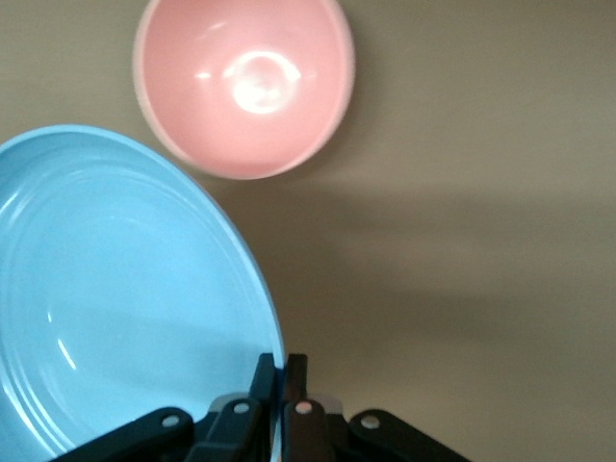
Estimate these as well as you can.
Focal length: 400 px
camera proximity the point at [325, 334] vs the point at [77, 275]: The point at [77, 275].
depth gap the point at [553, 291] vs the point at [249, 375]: 144 mm.
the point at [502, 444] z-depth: 338 mm.
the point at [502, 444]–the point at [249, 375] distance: 287 mm.
